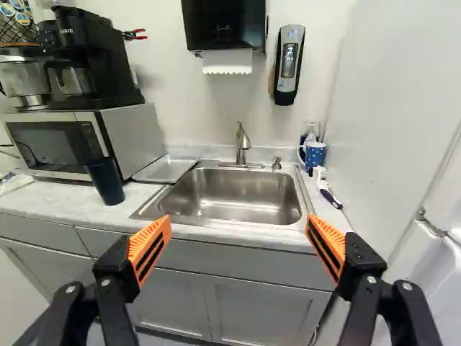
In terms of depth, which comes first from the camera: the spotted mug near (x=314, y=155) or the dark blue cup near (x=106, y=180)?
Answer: the dark blue cup
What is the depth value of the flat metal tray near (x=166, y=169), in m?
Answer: 0.919 meters
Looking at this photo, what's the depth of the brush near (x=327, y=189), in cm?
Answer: 68.8 centimeters
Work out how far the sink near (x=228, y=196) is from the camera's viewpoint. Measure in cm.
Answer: 95.5 centimeters
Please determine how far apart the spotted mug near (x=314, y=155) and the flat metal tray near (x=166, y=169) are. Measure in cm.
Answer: 75.3 centimeters
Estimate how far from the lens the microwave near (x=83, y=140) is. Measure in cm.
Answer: 64.2 centimeters
